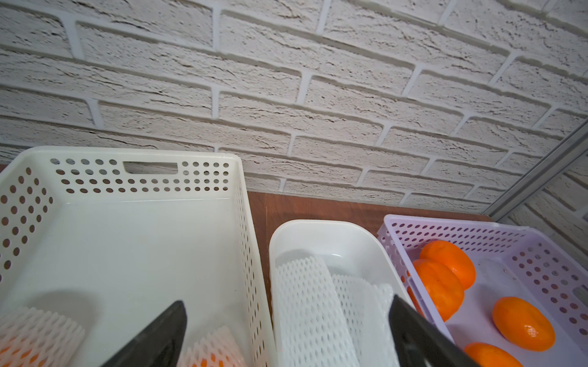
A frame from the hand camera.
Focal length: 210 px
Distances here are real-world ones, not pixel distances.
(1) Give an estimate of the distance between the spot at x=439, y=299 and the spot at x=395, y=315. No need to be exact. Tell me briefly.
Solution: roughly 0.24 metres
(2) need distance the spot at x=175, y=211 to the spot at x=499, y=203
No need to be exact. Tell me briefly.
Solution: Around 0.74 metres, point to point.
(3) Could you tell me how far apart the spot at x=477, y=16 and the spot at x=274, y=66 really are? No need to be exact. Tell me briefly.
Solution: Just about 0.28 metres.
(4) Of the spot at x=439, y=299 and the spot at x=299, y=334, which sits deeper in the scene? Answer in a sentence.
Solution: That would be the spot at x=439, y=299.
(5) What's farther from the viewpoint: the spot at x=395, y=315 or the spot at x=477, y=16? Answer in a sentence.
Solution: The spot at x=477, y=16 is the farther one.
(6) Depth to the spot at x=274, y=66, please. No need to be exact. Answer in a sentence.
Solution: I'd say 0.30 metres.
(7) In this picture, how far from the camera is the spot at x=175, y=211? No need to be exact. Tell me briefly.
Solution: 0.33 metres from the camera.
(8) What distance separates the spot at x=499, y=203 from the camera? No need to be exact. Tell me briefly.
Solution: Close to 0.52 metres.
